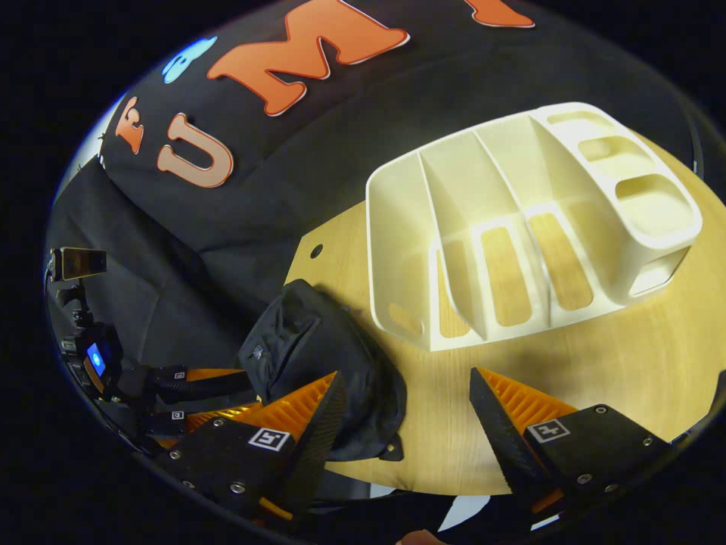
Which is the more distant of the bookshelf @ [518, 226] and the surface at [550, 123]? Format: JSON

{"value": "bookshelf @ [518, 226]"}

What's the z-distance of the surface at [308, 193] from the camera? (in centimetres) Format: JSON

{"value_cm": 67.0}

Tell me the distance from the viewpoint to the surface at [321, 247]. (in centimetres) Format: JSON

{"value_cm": 71.3}

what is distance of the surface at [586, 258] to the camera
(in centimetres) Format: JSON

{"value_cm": 20.3}

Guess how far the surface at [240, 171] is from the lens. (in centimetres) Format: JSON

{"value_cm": 56.8}

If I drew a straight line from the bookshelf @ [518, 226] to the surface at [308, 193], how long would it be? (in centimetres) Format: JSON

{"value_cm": 56.9}

